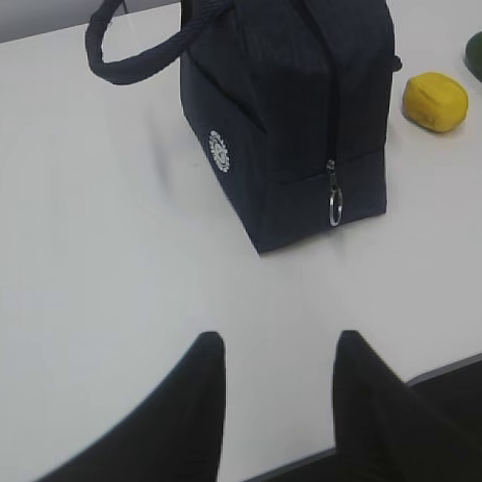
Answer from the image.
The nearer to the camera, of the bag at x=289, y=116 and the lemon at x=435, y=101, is the bag.
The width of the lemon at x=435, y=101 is 69 mm.
